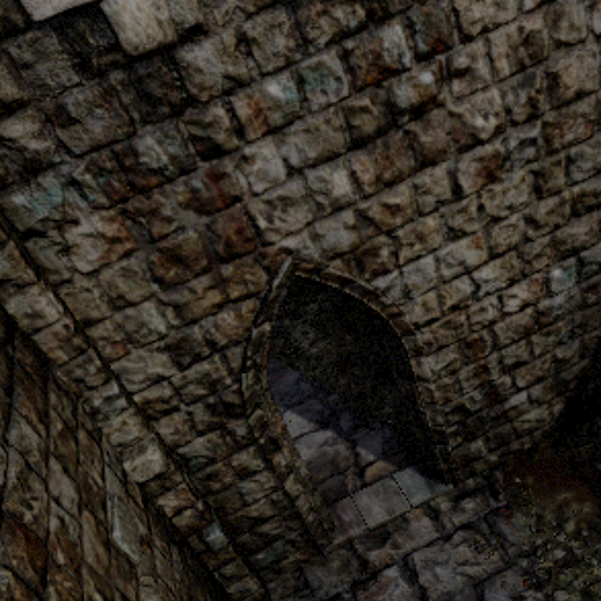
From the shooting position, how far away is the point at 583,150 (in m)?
6.75

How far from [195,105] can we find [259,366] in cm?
245

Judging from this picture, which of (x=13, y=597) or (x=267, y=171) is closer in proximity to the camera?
(x=13, y=597)

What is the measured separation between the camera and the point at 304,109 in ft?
19.5

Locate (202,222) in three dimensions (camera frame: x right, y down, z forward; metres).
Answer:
(-0.81, -0.60, 6.11)

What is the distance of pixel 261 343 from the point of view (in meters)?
6.74

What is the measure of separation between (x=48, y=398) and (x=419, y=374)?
398 cm

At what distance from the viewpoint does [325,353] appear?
12337 mm

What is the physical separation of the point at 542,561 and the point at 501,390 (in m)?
2.21

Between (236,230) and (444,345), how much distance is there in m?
2.80

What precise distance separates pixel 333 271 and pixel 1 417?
319cm

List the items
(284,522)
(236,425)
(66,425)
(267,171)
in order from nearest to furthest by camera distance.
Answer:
(66,425)
(267,171)
(236,425)
(284,522)

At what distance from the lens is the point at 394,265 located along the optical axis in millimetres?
6807

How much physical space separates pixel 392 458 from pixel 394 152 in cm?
500

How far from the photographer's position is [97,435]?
6214mm

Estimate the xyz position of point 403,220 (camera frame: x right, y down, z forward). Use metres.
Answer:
(1.03, -0.72, 6.57)

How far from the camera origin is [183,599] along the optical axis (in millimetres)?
6158

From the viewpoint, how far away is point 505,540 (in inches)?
306

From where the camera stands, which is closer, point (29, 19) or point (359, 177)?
point (29, 19)

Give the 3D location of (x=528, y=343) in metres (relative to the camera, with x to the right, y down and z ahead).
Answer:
(2.81, 0.54, 7.85)

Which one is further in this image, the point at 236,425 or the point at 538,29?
the point at 236,425

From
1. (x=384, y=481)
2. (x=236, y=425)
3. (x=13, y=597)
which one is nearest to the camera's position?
(x=13, y=597)

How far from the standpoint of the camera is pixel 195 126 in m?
5.77
